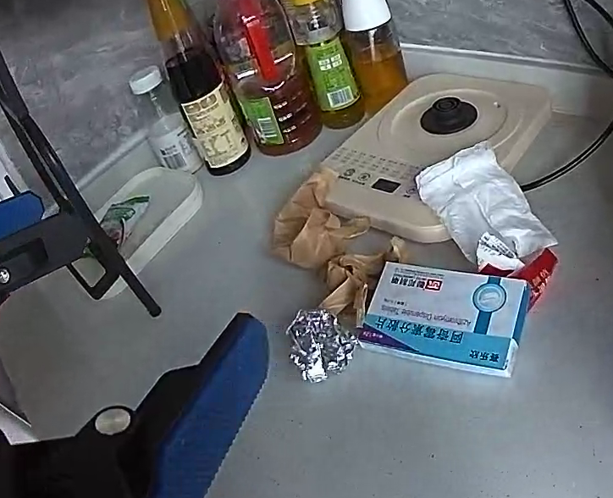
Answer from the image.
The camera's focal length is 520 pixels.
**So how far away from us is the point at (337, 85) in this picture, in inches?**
In this image, the depth of the point at (337, 85) is roughly 21.9 in.

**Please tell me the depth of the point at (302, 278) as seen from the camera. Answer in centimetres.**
The camera sees the point at (302, 278) at a depth of 44.1 cm.

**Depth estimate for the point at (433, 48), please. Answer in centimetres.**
The estimated depth of the point at (433, 48) from the camera is 55.6 cm.

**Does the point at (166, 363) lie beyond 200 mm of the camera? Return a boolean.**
true

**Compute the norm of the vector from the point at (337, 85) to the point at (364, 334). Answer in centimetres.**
The estimated distance from the point at (364, 334) to the point at (337, 85) is 31.2 cm.

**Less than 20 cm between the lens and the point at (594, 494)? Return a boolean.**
false

